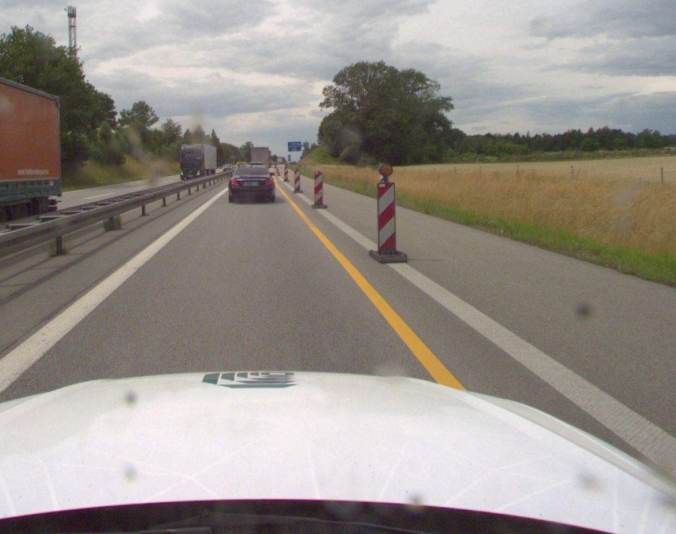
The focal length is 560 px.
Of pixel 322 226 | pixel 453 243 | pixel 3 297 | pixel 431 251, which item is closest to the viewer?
pixel 3 297

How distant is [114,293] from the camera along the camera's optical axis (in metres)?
6.48

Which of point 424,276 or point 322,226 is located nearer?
point 424,276

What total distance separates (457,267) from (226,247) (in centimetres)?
404

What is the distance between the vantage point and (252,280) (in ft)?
24.3

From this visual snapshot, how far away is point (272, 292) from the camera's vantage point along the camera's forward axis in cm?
676

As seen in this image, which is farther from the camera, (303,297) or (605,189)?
(605,189)

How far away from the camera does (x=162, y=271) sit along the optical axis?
7.80m

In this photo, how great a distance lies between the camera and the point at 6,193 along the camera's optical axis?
12.9m

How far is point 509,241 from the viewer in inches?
435

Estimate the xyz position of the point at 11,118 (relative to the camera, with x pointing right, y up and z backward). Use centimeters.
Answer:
(-845, 365, -1293)

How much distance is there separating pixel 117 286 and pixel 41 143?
424 inches

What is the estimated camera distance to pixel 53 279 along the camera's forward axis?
295 inches

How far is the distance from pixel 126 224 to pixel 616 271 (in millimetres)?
11666

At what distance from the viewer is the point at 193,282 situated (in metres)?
7.18

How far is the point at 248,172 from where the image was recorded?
66.1 ft

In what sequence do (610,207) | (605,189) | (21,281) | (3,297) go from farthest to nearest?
(605,189) > (610,207) > (21,281) > (3,297)

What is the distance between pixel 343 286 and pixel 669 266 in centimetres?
418

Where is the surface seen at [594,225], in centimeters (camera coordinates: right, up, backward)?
(600, 110, -1484)

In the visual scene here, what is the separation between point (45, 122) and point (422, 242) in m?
11.7

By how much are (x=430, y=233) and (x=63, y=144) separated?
479 inches

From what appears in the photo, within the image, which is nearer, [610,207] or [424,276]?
[424,276]

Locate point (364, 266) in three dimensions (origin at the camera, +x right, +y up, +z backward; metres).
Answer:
(0.33, 0.04, -8.50)
